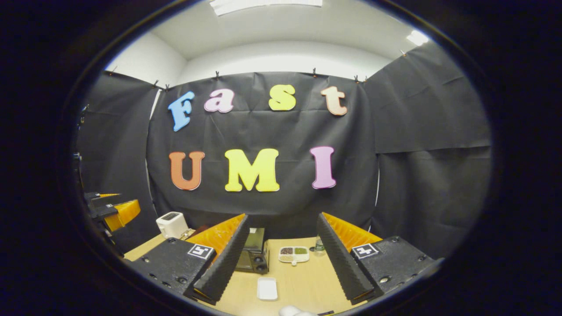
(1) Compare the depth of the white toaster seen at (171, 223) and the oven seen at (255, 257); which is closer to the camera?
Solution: The oven
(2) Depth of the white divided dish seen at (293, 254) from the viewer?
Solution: Approximately 22.5in
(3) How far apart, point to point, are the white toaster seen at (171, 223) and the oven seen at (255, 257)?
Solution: Approximately 21.7in
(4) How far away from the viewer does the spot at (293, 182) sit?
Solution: Approximately 33.3in
